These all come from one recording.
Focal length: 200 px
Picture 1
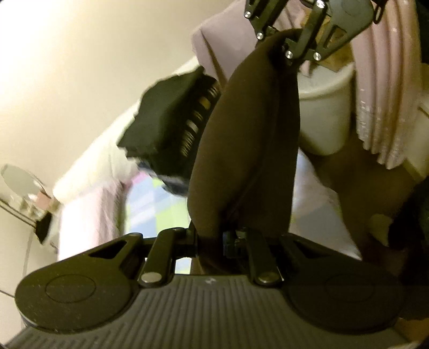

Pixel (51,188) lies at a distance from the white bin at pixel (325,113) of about 1933 millimetres.
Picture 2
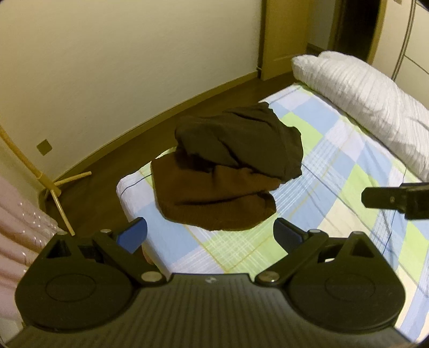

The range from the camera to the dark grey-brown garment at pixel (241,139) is 436 millimetres.
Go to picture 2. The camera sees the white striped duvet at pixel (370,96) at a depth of 528 millimetres.
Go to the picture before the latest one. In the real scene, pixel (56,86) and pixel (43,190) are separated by 921 millimetres, point to point.
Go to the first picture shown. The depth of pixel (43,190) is 1190 millimetres.
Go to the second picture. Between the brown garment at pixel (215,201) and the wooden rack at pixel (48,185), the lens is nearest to the brown garment.
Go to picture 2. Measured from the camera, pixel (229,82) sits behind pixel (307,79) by 748 millimetres.
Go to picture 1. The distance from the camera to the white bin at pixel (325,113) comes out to 775 millimetres.
